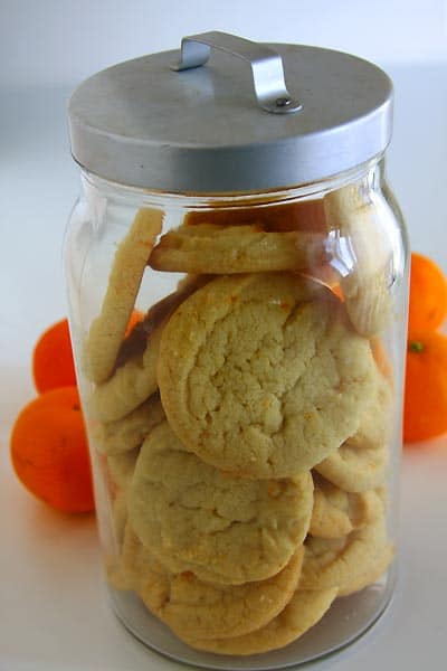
**Which of the orange at pixel (54, 451) and the jar neck at pixel (215, 200) is at the front, depth-wise? Return JSON.**
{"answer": "jar neck"}

**Tell me if the cookie at pixel (263, 374) would slide into a 0.1 m opening without touching the sides. Return JSON.**
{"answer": true}

**What's the camera depth reading for the cookie at pixel (263, 374) (meters)? Return JSON.**
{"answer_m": 0.592}

